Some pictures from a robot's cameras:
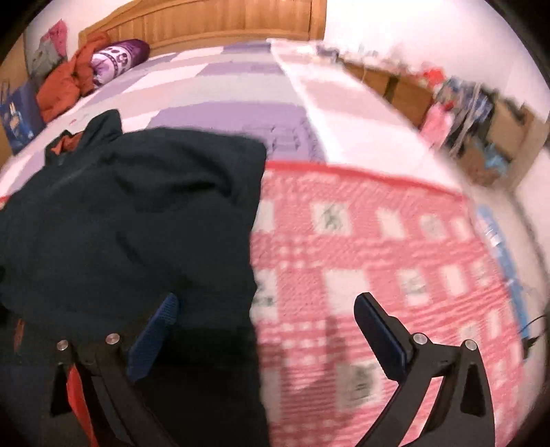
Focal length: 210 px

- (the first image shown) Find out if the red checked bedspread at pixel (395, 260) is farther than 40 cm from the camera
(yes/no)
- no
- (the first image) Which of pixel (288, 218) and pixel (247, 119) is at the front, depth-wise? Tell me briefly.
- Pixel (288, 218) sits closer.
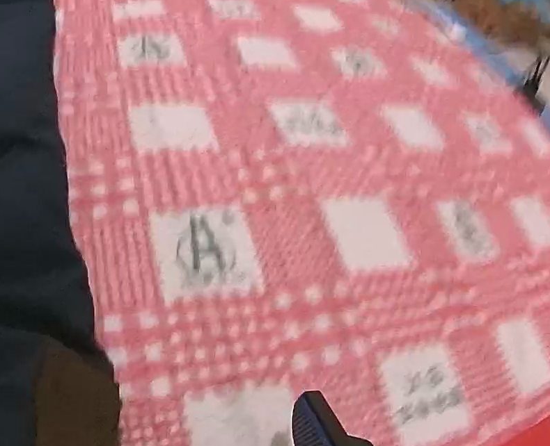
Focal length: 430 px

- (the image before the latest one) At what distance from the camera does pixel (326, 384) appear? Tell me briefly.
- Around 12.1 cm.
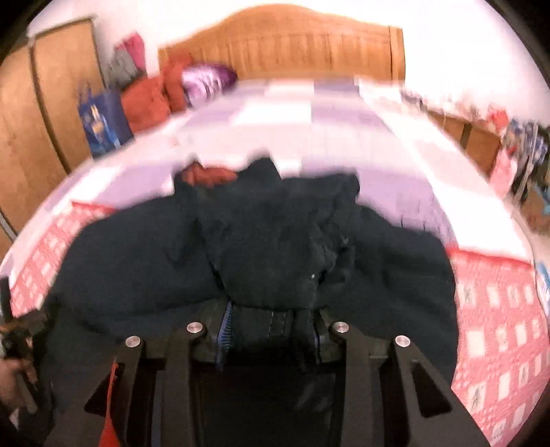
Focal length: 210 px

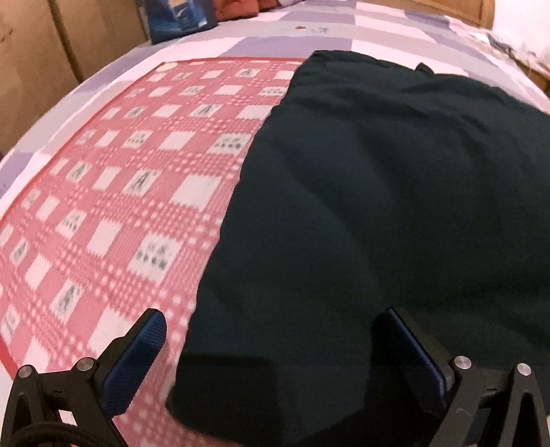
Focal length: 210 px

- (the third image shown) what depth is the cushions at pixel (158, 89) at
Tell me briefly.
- Roughly 92.3 cm from the viewpoint.
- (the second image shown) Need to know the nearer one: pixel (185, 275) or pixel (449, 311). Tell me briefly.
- Pixel (185, 275), I think.
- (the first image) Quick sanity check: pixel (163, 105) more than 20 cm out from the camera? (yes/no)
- yes
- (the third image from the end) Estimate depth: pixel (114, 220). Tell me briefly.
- Depth: 17.0 cm.
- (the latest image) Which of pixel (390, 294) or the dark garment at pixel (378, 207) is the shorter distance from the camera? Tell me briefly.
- The closer one is pixel (390, 294).
